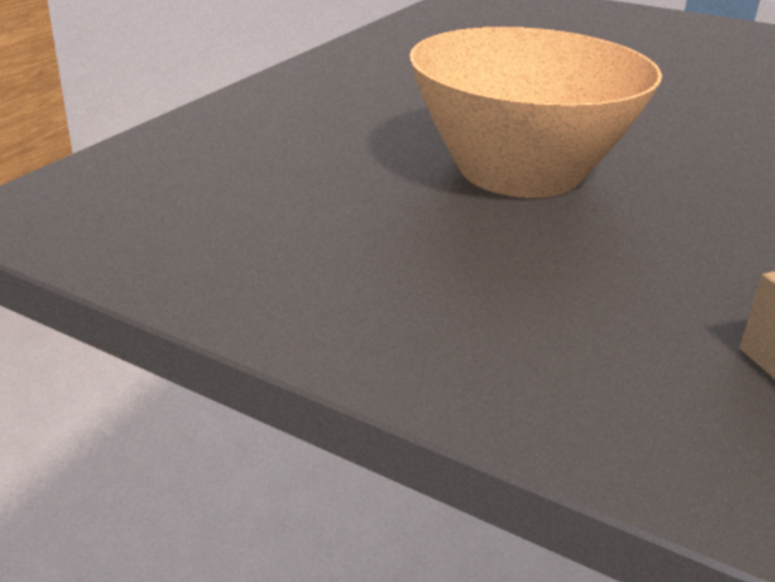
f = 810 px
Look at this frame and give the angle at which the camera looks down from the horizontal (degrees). 34
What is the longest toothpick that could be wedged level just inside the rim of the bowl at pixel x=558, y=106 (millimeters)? 156
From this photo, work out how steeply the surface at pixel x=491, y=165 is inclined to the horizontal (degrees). 61
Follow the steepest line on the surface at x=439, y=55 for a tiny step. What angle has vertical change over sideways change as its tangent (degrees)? 69
